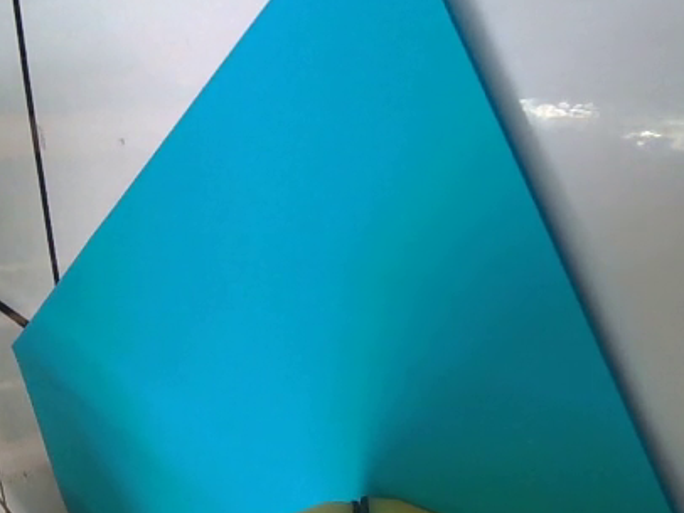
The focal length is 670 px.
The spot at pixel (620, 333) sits 61 millimeters from the camera.
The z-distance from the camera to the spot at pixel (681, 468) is 59 millimeters.
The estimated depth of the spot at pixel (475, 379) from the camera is 74 millimeters.
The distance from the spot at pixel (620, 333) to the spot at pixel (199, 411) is 85 millimeters.
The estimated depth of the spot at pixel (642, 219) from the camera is 57 millimeters.
